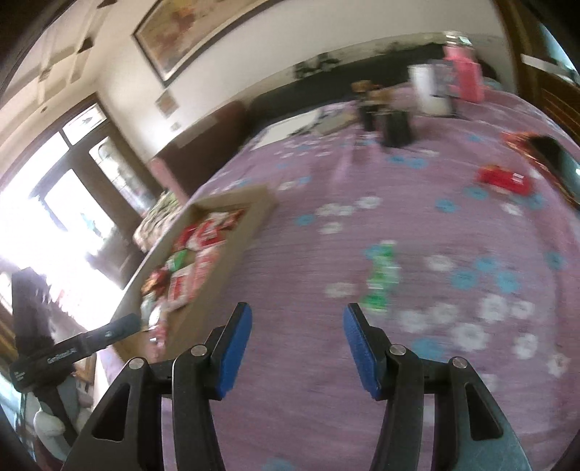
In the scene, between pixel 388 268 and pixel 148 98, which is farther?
pixel 148 98

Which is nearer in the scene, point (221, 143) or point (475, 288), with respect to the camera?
point (475, 288)

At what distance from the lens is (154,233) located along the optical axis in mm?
1918

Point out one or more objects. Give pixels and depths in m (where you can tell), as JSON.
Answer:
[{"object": "tray", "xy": [224, 261], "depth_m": 0.236}, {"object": "red packet", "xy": [502, 177]}, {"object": "green candies", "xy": [380, 279], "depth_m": 0.174}]

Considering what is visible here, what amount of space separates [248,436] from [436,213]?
0.258 metres

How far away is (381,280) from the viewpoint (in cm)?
17.2

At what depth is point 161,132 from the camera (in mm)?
2161

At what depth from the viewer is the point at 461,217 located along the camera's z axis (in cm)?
17.0

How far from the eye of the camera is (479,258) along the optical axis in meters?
0.138

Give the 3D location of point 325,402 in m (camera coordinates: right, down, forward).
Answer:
(0.020, 0.104, 0.125)

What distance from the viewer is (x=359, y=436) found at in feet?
0.325

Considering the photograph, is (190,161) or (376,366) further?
(190,161)

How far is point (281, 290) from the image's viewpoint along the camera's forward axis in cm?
21.2

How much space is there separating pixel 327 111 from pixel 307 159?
306mm

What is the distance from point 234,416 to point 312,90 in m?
1.669

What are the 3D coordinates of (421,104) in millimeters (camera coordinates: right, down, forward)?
(257, -295, 330)

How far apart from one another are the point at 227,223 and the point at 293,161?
0.193 m

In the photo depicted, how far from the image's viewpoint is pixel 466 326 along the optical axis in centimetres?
11.4
